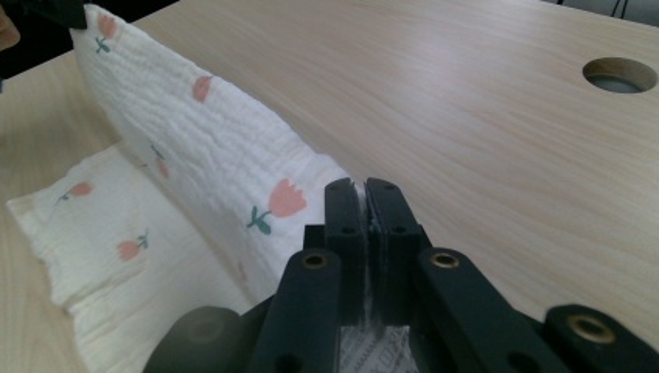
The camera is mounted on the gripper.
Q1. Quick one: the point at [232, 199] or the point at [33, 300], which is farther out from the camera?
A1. The point at [33, 300]

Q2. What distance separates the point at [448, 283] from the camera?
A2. 0.062 m

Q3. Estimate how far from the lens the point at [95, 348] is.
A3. 0.198 m

